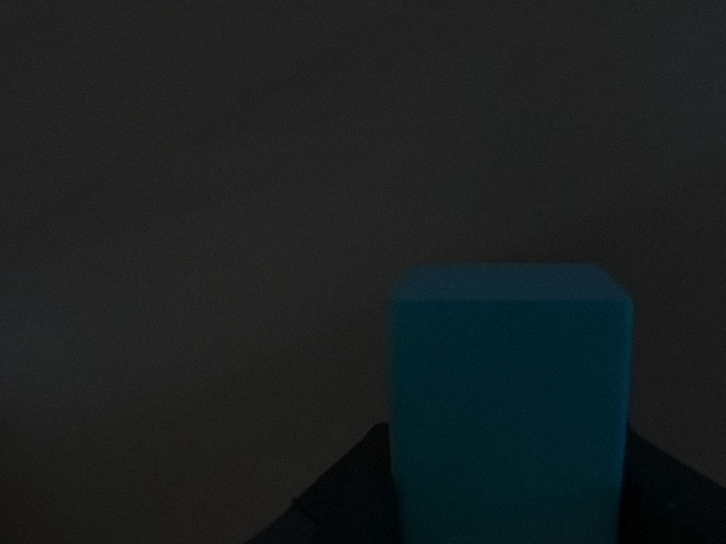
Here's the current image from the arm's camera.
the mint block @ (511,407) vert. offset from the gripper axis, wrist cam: up 2.2 centimetres
